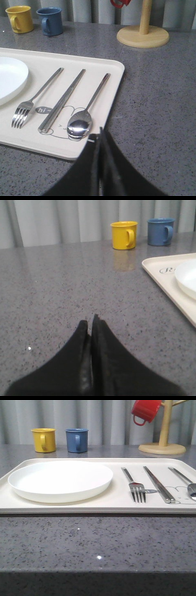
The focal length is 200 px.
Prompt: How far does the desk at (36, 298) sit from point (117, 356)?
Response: About 28.3 cm

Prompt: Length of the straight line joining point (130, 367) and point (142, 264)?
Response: About 36.2 cm

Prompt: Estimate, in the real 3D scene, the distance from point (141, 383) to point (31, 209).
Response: About 68.0 cm

